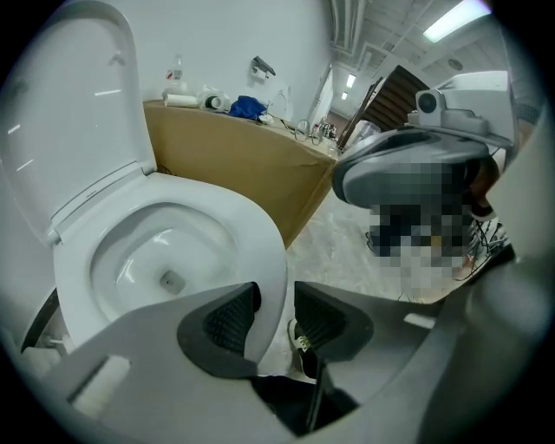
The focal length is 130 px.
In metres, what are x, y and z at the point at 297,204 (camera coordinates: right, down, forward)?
(0.049, -0.032, 0.263)

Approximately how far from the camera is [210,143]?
25.3cm

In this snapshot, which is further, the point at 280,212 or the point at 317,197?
the point at 280,212

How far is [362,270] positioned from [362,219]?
77.1 cm

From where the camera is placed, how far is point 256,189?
27.4 cm

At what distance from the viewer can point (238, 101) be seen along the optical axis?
0.330 m

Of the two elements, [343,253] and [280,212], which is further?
[343,253]

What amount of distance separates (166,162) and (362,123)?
3752mm

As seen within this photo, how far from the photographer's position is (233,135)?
22.7 centimetres

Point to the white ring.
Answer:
[251,226]

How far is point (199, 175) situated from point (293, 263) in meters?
0.677

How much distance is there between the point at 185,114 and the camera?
230 mm

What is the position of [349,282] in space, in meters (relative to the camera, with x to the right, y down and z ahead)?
(0.522, 0.429, 0.773)

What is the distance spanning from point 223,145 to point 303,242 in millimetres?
794

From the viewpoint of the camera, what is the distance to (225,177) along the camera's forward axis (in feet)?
0.937

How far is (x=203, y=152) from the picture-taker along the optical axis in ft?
0.884

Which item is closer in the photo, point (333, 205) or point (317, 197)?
point (317, 197)

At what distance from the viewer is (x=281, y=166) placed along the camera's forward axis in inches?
8.97
